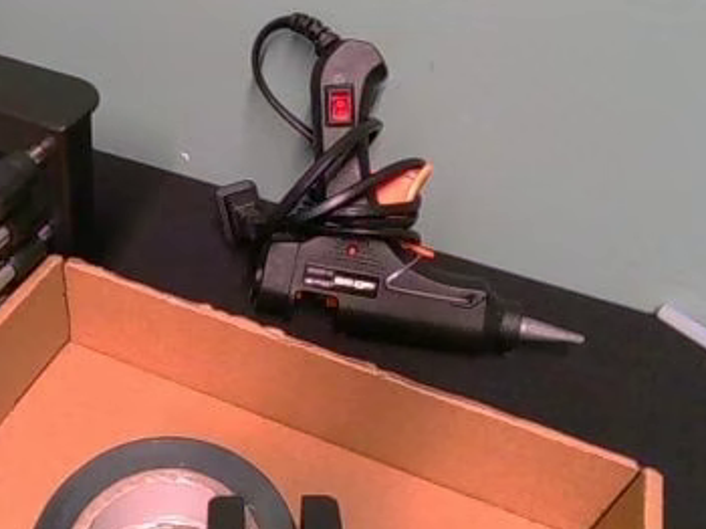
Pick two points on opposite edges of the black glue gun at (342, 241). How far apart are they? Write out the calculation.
Real size ≈ 8.2 cm
Endpoints: (255, 305), (428, 180)
Size in pixels = √((428 - 255)² + (305 - 180)²) = 213 px
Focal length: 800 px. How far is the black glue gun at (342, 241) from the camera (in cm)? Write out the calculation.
Depth = focal length × real size / size in pixels = 800 × 8.2 / 213 = 30.8 cm
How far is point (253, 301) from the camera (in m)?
0.317
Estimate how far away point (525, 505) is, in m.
0.251
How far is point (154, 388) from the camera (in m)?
0.283
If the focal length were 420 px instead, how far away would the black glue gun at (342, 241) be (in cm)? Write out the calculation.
Depth = focal length × real size / size in pixels = 420 × 8.2 / 213 = 16.2 cm
